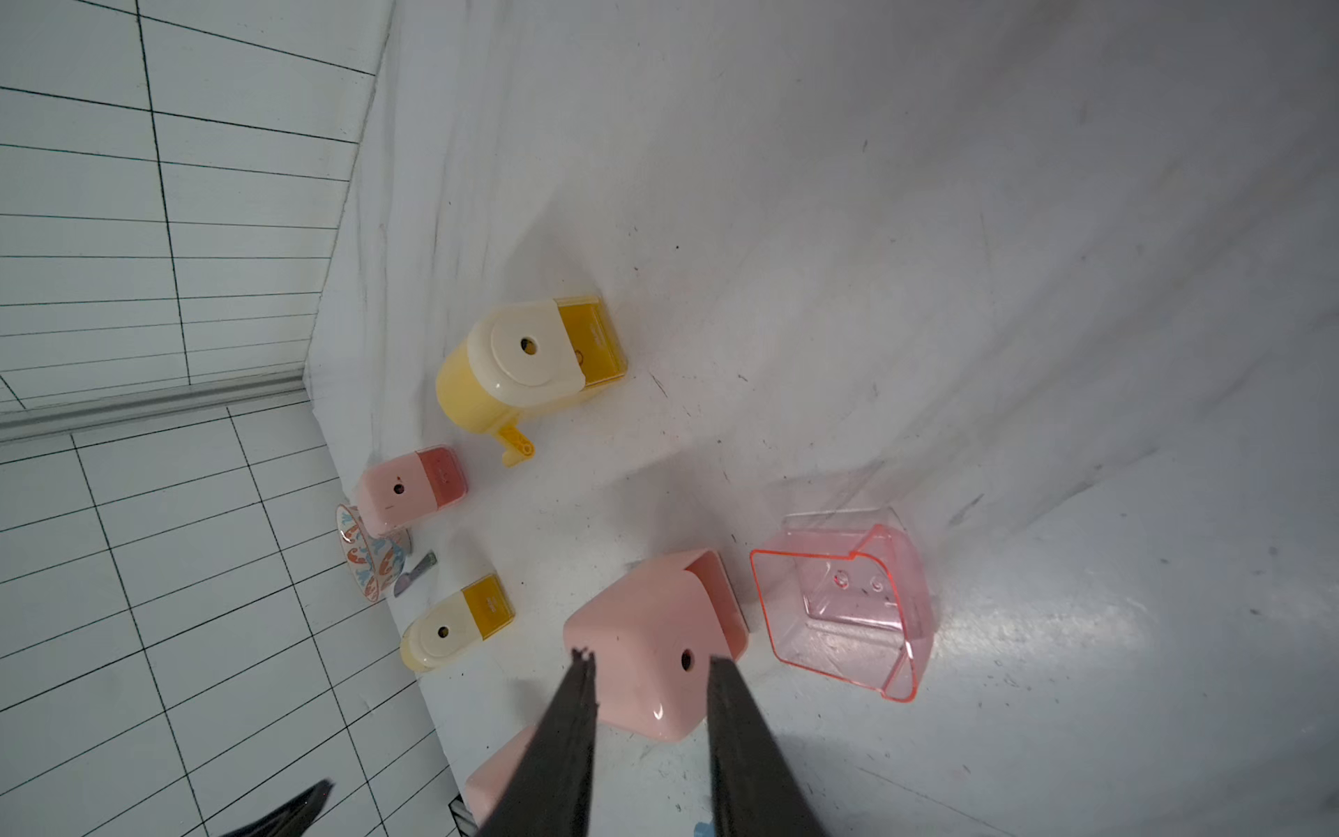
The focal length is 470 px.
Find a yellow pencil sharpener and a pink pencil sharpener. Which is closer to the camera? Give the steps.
Yellow pencil sharpener: pixel (537, 358), depth ≈ 22.7 cm
Pink pencil sharpener: pixel (415, 483), depth ≈ 41.9 cm
Depths: 22.7 < 41.9
Closer: yellow pencil sharpener
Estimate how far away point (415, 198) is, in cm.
39.3
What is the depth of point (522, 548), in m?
0.407
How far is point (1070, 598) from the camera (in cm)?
15.9
